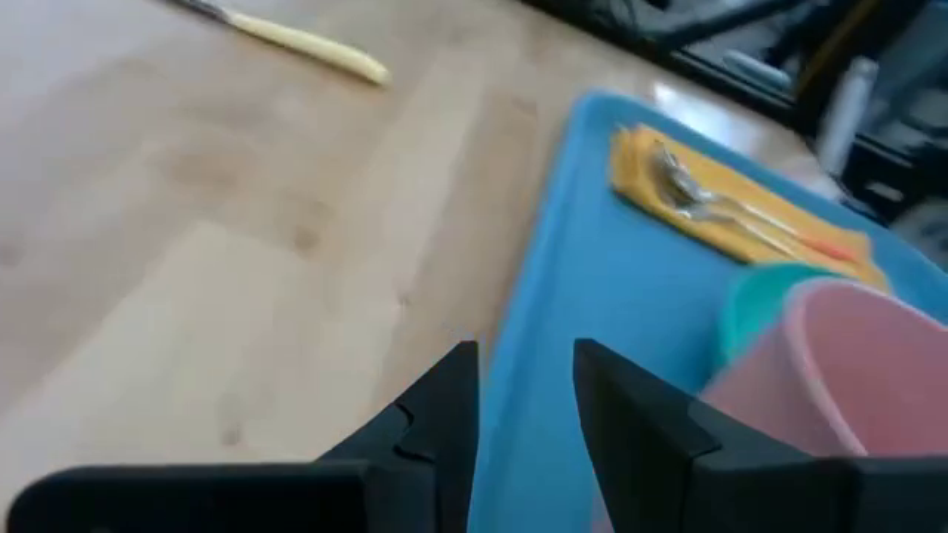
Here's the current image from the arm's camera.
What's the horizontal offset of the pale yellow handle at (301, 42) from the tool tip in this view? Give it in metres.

left 0.128 metres

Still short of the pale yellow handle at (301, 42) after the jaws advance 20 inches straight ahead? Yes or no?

no

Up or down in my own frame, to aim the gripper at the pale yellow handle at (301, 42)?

up

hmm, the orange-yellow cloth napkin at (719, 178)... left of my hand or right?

right

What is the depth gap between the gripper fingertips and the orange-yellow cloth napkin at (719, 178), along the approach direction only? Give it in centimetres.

30.0 centimetres

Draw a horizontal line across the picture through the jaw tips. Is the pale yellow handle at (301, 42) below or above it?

above

